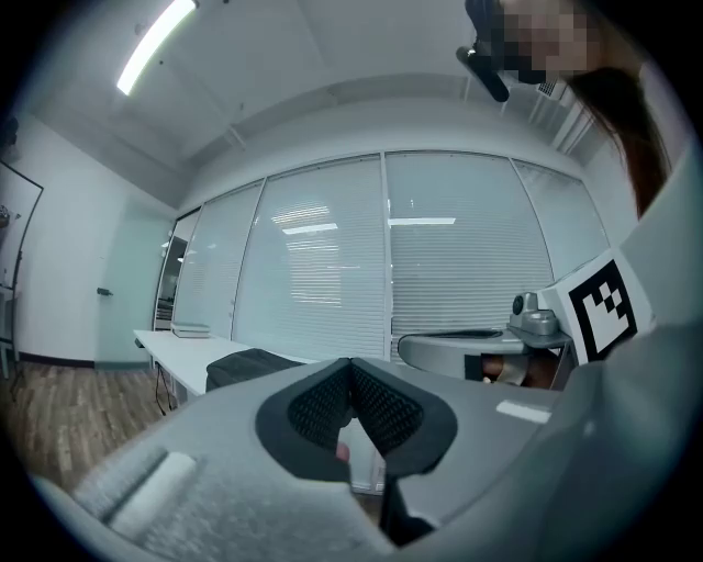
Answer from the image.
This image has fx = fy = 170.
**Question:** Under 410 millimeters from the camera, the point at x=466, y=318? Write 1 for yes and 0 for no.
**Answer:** 0

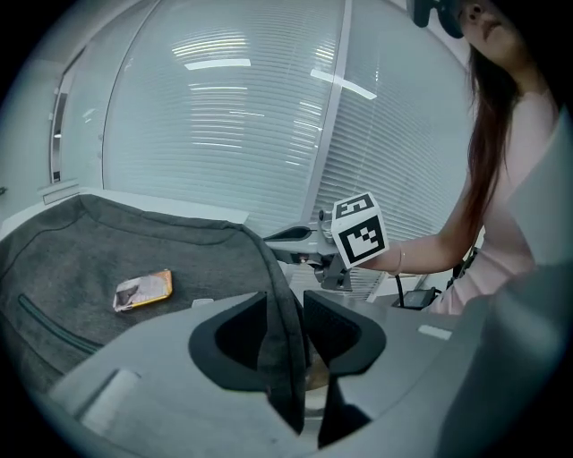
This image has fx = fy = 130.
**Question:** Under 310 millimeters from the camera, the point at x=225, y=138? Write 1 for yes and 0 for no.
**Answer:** 0

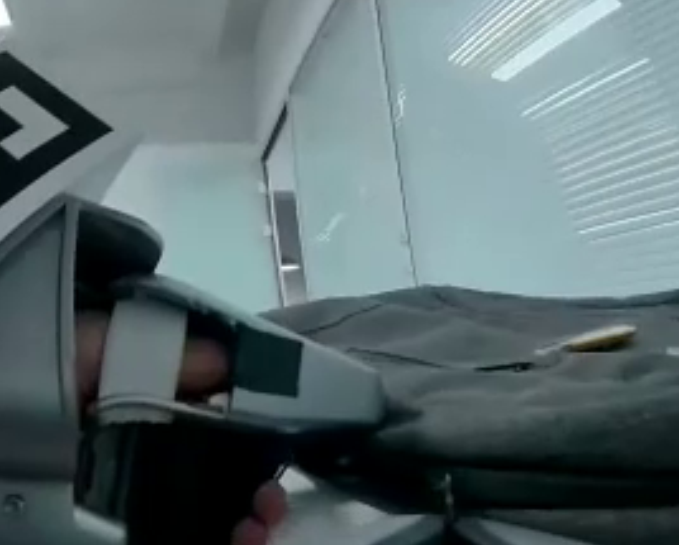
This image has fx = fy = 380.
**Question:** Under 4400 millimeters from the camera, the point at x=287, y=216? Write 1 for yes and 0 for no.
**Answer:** 1

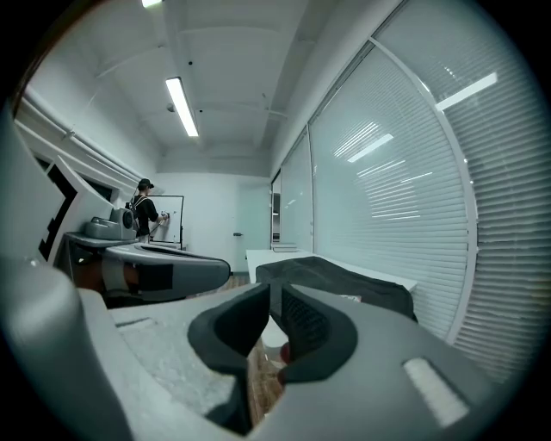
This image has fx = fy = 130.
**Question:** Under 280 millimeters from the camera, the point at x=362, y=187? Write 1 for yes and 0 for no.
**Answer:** 0

